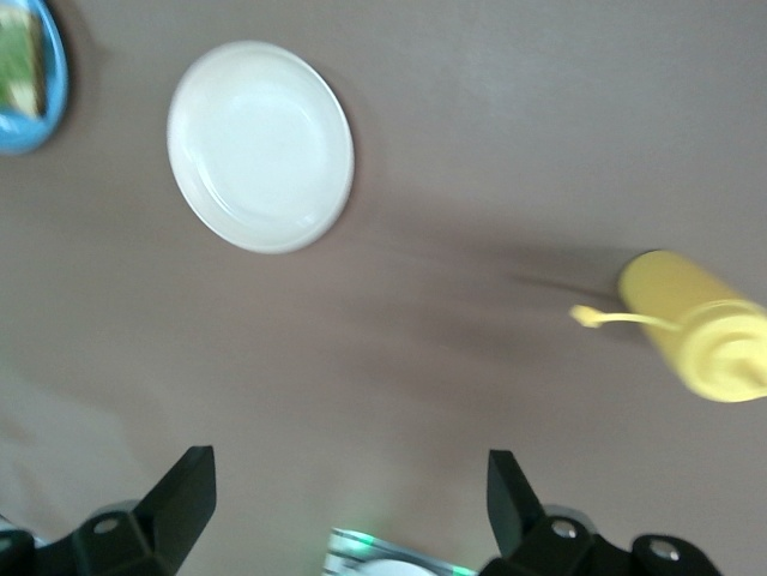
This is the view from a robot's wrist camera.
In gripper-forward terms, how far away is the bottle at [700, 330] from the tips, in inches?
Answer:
5 inches along the approach axis.
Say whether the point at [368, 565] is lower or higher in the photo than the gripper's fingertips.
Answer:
In the photo, the point at [368, 565] appears lower than the gripper's fingertips.
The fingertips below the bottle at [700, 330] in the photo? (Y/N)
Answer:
Y.
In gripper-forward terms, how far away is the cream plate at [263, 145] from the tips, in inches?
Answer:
13 inches along the approach axis.
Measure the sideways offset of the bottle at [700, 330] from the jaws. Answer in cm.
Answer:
Estimate: 21 centimetres to the right.
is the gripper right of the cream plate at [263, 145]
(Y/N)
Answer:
Y
